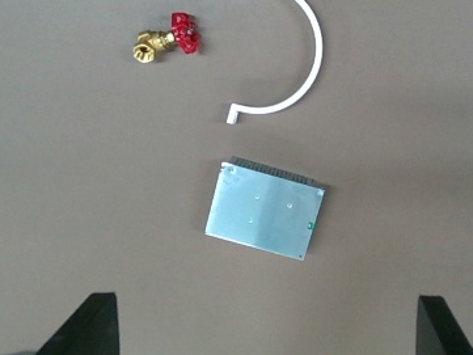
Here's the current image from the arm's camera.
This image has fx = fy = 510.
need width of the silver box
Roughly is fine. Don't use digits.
Thirteen centimetres.
